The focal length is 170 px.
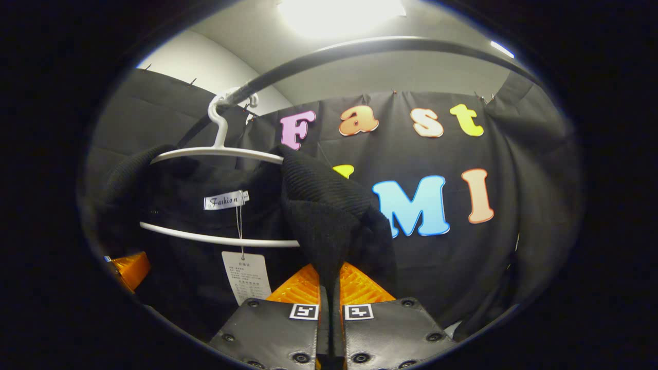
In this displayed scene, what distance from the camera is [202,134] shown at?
772mm

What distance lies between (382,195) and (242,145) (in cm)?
105.9

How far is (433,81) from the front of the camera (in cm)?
165.3

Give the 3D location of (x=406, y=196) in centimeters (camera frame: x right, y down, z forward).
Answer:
(33.9, 4.0, 68.9)

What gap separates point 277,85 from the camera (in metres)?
2.036

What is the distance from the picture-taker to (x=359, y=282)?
0.093 meters

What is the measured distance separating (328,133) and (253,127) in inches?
25.96

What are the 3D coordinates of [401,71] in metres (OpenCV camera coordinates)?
(1.010, -1.916, 1.624)

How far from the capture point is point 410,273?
1.905ft

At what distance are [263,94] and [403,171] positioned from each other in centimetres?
237.0

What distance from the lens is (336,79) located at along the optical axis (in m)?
1.971

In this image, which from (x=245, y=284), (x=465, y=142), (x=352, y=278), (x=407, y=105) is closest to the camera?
(x=352, y=278)

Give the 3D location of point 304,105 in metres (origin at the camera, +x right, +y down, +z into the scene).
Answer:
(-0.197, -0.697, 1.064)

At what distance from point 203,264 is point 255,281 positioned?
0.065 m

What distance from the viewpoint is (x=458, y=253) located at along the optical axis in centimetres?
52.9

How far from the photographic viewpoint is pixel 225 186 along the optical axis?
15.5 cm

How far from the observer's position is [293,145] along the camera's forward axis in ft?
3.190

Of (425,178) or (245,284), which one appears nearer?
(245,284)

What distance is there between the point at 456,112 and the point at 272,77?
1.082 meters

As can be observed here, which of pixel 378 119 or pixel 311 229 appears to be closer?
pixel 311 229

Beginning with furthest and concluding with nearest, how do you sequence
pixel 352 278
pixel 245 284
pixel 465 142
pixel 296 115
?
pixel 296 115
pixel 465 142
pixel 245 284
pixel 352 278

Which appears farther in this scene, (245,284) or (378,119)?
(378,119)

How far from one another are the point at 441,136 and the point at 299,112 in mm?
937
